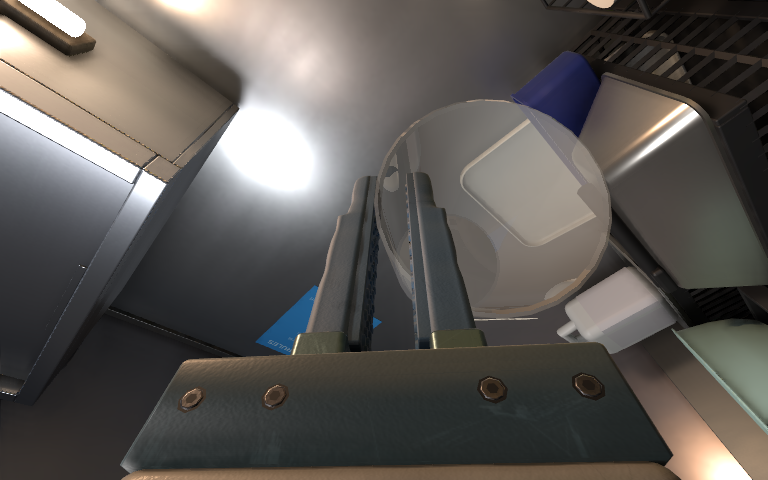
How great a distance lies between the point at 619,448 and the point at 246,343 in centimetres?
109.9

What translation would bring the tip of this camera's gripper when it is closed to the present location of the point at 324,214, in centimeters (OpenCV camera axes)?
(-14.0, -3.3, 59.4)

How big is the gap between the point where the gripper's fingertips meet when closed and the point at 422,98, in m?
0.523

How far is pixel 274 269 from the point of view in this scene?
846mm

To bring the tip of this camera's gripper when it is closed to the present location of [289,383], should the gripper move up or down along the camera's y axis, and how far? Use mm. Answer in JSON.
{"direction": "down", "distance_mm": 51}

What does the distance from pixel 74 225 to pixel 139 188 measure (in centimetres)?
13.3

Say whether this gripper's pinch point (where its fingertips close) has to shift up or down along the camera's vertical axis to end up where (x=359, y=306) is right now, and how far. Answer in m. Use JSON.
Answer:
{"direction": "down", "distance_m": 0.043}

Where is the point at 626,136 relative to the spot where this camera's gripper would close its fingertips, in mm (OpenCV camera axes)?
(283, -98, 231)

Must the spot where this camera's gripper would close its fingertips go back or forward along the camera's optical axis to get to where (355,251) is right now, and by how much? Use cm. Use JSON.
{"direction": "back", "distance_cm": 5.7}

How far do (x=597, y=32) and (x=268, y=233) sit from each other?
73.6cm

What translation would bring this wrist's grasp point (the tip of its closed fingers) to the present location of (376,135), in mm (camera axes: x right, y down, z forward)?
(-19, -182, 495)

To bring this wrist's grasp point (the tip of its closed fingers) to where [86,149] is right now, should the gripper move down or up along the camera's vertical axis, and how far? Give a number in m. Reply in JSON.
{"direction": "up", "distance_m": 0.068}

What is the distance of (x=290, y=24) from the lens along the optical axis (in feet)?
1.778

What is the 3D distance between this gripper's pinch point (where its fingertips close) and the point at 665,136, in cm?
36.8

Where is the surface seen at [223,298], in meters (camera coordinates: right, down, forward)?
(-0.428, 0.156, 0.892)

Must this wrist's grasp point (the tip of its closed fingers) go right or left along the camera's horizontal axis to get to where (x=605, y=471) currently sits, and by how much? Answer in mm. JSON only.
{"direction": "right", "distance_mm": 25}

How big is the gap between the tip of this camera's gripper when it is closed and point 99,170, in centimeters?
39.8

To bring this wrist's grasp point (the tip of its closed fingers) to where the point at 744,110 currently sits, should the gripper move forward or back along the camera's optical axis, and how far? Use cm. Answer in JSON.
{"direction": "forward", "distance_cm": 15.9}

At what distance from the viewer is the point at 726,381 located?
0.530m

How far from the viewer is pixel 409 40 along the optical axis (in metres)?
0.568
